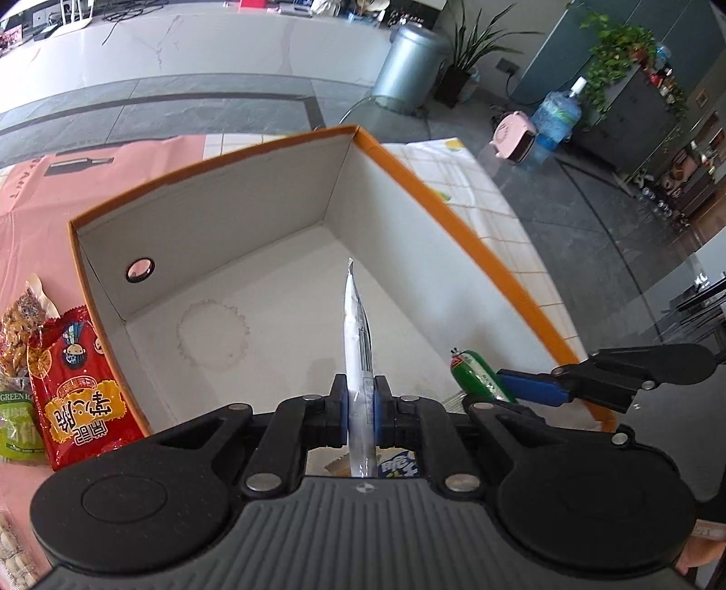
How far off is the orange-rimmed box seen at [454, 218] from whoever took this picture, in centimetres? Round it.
About 22 centimetres from the camera.

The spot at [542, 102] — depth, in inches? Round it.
73 inches.

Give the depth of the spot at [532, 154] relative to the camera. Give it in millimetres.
It's about 1664 millimetres away.

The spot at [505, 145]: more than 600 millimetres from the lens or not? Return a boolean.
true

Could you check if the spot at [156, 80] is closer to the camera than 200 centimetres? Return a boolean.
true

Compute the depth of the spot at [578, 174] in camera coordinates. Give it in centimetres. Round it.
Looks like 186 centimetres.

